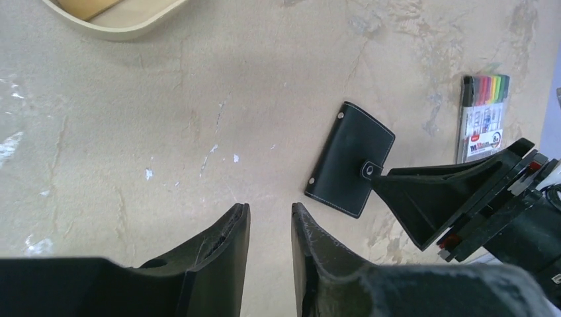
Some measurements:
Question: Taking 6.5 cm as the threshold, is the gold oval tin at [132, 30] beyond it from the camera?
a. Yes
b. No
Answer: a

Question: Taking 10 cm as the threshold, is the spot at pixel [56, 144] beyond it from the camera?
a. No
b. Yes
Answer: b

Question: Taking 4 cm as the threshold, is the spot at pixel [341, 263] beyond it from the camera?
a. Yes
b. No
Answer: a

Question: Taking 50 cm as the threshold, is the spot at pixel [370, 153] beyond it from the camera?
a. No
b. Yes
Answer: a

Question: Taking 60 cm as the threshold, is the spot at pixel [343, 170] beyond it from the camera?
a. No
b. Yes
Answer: a

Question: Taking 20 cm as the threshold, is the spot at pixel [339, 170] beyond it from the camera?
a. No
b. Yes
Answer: b

